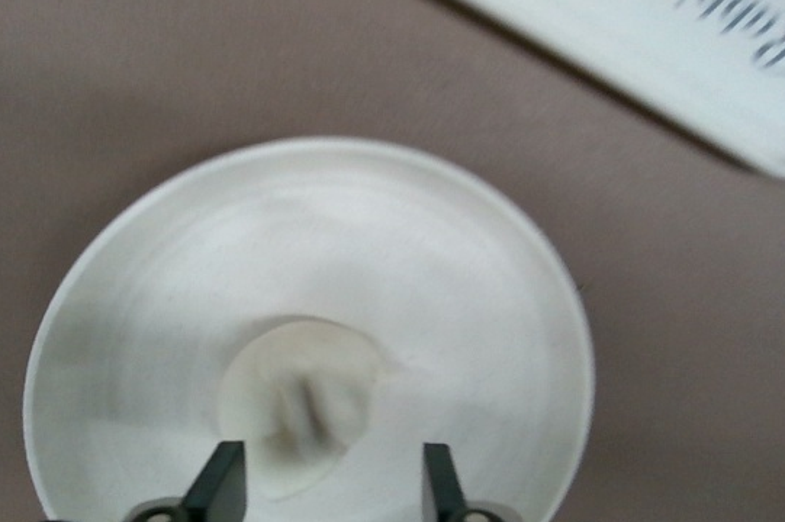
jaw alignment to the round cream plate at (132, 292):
3 inches to the left; 2 inches up
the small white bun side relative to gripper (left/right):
Left
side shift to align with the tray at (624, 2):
4 inches to the right
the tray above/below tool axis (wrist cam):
6 inches up
